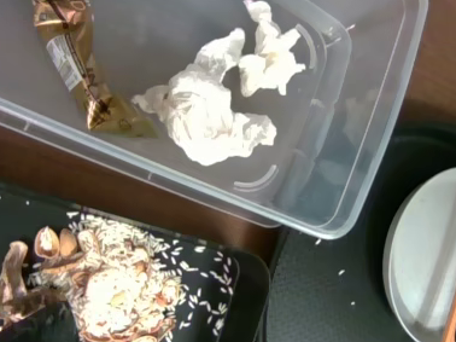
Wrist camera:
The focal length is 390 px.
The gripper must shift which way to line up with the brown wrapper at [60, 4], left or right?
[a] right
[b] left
[b] left
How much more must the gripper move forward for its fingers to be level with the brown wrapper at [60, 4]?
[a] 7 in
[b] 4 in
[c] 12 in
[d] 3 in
[a] 7 in
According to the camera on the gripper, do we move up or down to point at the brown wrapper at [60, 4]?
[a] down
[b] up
[b] up
